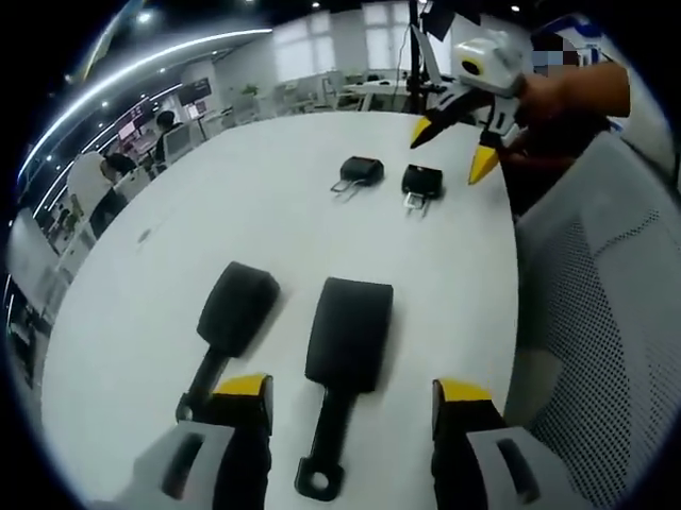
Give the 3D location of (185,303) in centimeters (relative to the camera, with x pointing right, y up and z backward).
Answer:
(-18.0, -3.6, -20.0)

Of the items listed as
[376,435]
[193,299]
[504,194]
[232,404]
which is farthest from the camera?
[504,194]

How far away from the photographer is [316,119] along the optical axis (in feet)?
1.869

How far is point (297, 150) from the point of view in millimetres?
408

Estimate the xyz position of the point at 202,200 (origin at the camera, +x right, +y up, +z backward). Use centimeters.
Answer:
(-26.8, 12.9, -33.6)

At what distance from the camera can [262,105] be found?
2.508 metres

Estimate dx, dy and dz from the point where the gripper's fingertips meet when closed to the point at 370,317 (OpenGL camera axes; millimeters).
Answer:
(11, 28, -32)

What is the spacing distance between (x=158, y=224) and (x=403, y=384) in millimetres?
476

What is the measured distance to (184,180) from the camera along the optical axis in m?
0.431

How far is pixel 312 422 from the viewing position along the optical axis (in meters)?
0.129

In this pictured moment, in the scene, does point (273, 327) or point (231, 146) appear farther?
point (231, 146)

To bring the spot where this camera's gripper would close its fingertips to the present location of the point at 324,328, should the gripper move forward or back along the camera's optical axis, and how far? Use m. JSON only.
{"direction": "forward", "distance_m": 0.029}

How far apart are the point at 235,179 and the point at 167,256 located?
0.198 m

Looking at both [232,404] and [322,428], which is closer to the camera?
[232,404]

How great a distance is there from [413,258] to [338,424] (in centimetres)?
15.7

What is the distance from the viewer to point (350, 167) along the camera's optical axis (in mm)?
287

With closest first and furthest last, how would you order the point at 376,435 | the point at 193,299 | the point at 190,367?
the point at 376,435, the point at 190,367, the point at 193,299

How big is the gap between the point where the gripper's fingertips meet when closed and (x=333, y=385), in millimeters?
27

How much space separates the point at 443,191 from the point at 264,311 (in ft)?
0.862

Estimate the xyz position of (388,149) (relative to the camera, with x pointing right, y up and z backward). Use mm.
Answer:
(74, 225, -370)

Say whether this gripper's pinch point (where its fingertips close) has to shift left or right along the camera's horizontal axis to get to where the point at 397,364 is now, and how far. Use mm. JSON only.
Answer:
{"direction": "right", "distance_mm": 31}

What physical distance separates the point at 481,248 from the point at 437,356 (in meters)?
0.131

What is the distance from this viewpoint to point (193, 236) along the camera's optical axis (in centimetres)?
27.1

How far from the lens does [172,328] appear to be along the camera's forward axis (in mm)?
181

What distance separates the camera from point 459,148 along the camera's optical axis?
37.6cm

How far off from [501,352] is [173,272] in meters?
0.367

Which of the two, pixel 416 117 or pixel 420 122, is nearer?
pixel 420 122
